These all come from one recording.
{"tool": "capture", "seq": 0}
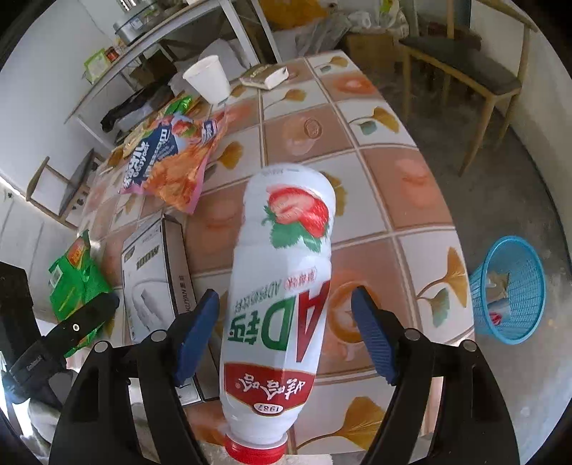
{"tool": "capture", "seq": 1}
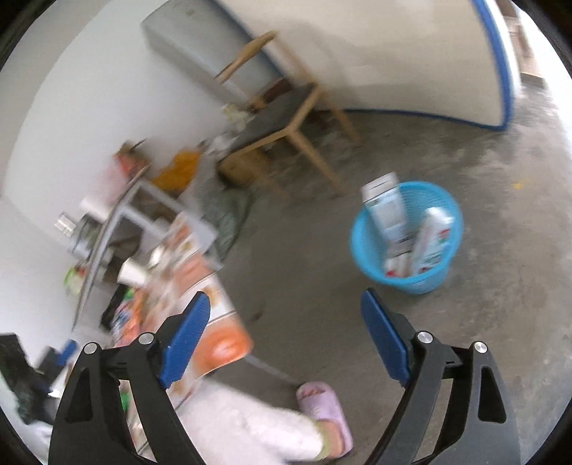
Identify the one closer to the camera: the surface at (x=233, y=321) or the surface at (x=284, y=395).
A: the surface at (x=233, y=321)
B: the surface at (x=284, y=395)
A
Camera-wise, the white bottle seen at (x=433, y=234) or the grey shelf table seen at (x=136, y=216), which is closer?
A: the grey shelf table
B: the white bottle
B
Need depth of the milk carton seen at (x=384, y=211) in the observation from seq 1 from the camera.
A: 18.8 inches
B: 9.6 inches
A
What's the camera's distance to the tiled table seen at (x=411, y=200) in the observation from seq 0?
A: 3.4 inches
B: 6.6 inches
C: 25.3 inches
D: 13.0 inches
B
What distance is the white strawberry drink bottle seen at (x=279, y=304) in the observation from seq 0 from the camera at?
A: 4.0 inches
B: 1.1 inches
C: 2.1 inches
A
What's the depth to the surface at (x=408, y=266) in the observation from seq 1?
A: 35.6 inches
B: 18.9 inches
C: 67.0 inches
B
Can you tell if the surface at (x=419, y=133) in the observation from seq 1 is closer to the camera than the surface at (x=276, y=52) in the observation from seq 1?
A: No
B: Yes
B
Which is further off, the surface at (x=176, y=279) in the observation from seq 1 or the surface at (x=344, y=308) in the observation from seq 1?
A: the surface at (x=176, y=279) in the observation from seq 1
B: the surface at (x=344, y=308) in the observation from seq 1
B
